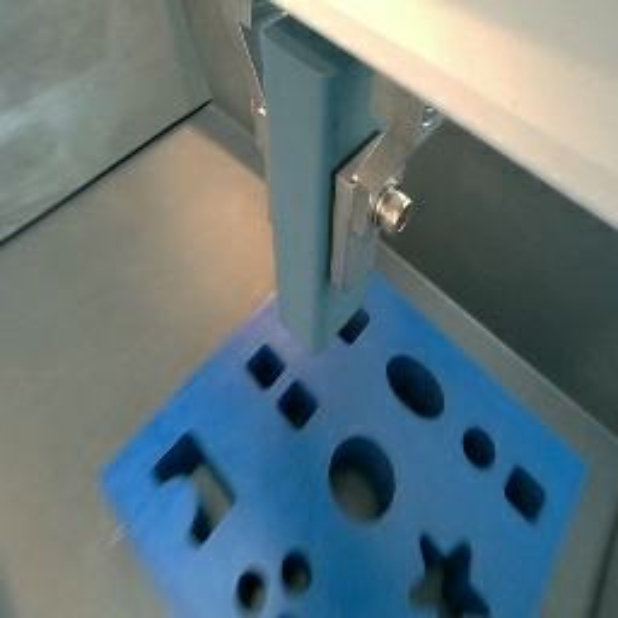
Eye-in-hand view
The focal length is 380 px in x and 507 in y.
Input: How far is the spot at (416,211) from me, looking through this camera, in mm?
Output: 366
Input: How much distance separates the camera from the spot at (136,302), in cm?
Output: 36.0
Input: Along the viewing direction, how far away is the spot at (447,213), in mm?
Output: 348
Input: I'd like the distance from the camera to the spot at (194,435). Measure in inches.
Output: 9.9
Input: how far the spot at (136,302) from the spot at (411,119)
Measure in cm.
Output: 32.4
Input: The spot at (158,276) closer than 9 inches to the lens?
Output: No.
